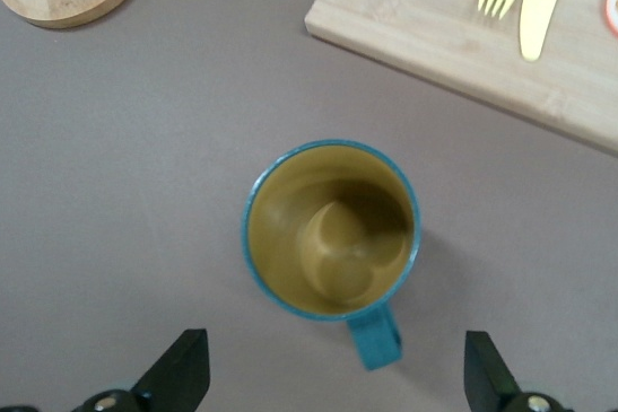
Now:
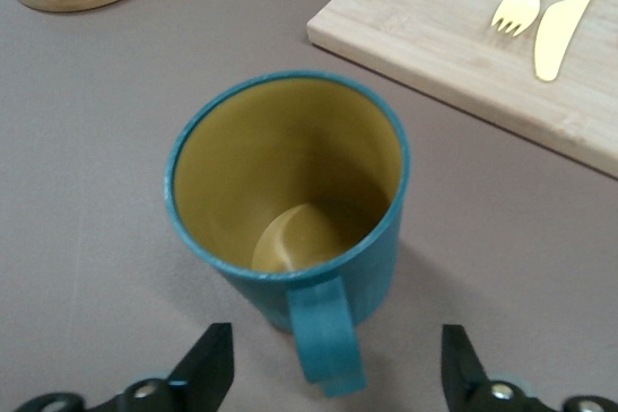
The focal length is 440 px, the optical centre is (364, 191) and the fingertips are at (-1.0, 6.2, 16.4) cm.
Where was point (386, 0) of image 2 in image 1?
out of view
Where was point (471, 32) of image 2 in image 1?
[460, 10]
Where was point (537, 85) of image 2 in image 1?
[523, 65]
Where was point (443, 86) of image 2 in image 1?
[438, 74]
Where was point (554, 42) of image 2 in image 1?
[538, 15]
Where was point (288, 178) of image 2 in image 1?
[318, 193]
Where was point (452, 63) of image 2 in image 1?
[444, 50]
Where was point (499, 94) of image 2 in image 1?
[489, 78]
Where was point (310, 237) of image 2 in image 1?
[343, 230]
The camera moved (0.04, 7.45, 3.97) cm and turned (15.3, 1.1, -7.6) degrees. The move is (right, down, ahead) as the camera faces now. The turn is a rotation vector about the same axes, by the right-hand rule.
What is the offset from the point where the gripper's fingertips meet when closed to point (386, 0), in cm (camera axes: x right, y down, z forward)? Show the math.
In image 1: out of view, so can't triangulate
Depth by eye ≈ 31.3 cm
Right of the camera = (x - centre x) × depth / focal length = (386 - 364) × 31.3 / 440 = 1.6 cm
Down from the camera = (y - centre y) × depth / focal length = (0 - 191) × 31.3 / 440 = -13.6 cm
From the fingertips = (right, down, depth) - fingertips = (1.6, -13.6, 31.3) - (-1.0, 6.2, 16.4) = (2.6, -19.8, 14.9) cm
Is that point where the fingertips would close? no
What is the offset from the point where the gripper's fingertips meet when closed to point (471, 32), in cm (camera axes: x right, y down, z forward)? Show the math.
In image 1: (460, 10)
Lens distortion: small
Without the rotation = (460, 10) rotated by (-15.3, -1.1, 7.6) degrees = (459, 149)
Disparity in y = 149 - 32 = 117 px
Pixels from centre = 149 - 191 = -42 px
Depth = (focal length × move down - pixels from centre × move ahead) / disparity = (440 × 7.45 - (-42) × 3.97) / 117 = (3278 - (-166.74)) / 117 = 3444.74 / 117 = 29.4 cm
Right of the camera ≈ 7.3 cm
Down from the camera ≈ -10.8 cm
From the fingertips = (right, down, depth) - fingertips = (7.3, -10.8, 29.4) - (-1.0, 6.2, 16.4) = (8.3, -17.0, 13.0) cm
Is that point where the fingertips would close? no
